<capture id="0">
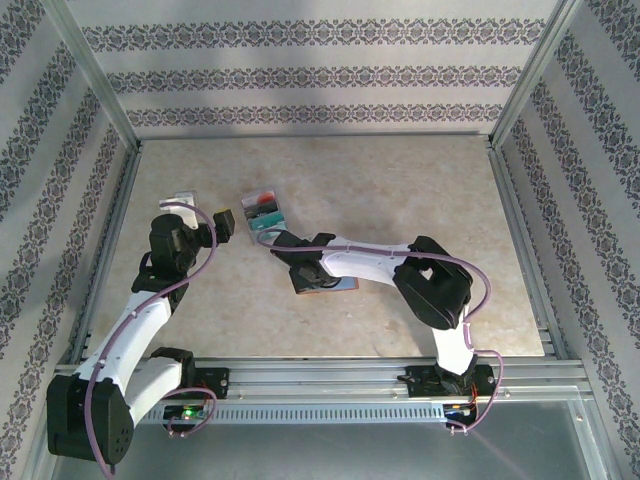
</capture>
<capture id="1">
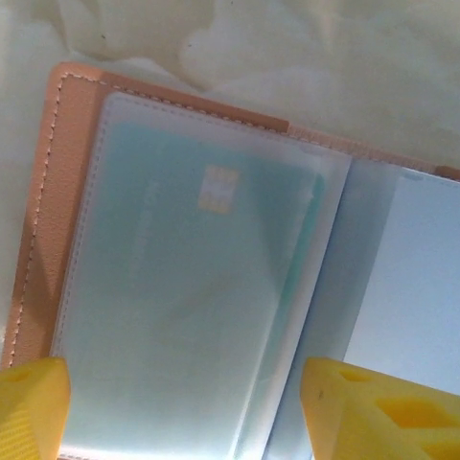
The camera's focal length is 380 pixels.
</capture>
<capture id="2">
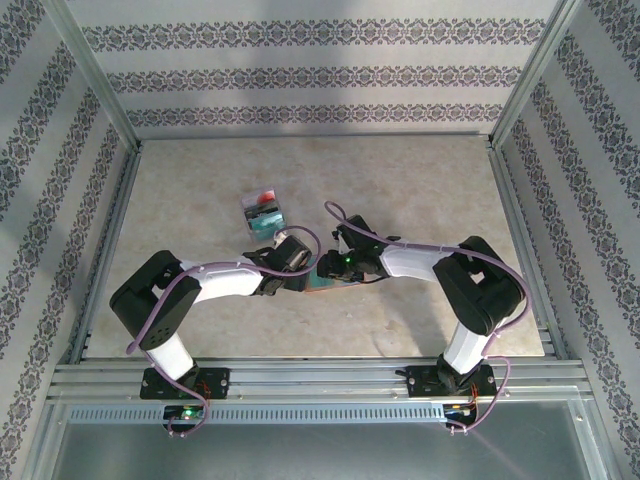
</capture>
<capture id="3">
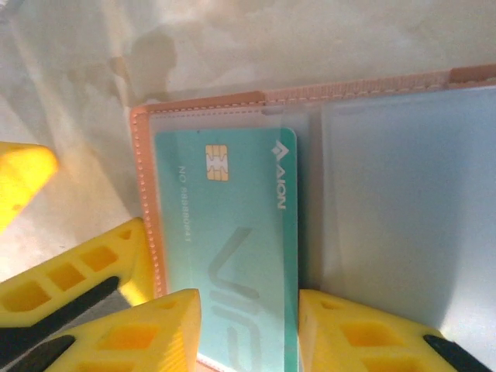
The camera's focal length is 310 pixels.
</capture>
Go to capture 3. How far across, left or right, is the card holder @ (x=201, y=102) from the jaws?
Left 1.6 centimeters.

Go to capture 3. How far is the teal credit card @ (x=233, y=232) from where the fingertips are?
2.2 centimeters.

